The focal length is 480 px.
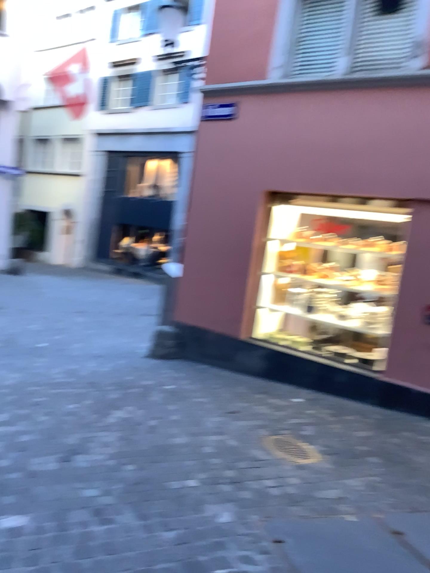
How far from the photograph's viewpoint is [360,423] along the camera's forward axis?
434 centimetres

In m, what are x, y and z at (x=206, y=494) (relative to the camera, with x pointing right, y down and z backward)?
(-0.05, 1.20, -2.69)

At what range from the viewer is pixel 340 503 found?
2.77 m

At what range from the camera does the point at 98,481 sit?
8.93 ft

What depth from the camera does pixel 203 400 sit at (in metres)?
4.54

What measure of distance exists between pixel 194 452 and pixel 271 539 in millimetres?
1043

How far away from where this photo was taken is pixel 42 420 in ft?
11.8

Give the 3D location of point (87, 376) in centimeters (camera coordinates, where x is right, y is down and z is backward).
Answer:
(-131, 99, -495)

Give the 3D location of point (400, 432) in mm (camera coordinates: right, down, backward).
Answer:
(1633, 1328, -4207)

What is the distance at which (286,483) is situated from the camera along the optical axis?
2.95 meters

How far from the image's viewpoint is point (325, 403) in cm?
491

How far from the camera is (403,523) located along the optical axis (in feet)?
8.56

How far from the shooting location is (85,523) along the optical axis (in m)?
2.28

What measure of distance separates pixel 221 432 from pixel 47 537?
70.0 inches
